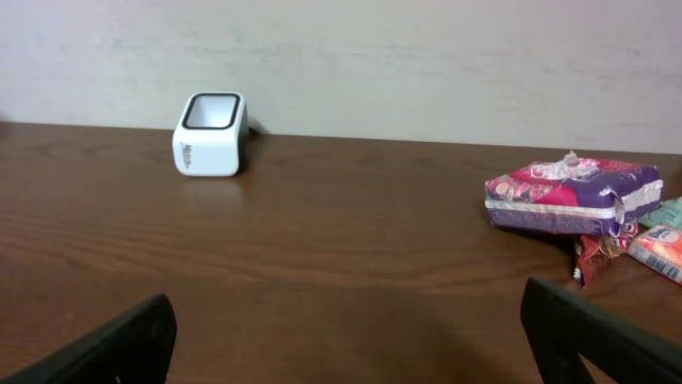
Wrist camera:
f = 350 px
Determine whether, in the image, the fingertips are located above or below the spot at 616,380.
Above.
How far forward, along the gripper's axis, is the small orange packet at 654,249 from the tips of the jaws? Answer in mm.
208 millimeters.
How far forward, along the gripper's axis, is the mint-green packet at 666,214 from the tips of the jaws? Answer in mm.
250 millimeters.
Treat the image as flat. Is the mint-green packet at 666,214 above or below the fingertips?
Above.
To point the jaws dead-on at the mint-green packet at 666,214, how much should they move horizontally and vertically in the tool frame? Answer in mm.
Right: 345 millimeters, down: 102 millimeters.
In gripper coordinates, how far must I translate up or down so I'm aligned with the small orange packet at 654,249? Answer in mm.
Down: 118 millimeters.
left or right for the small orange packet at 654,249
Right.
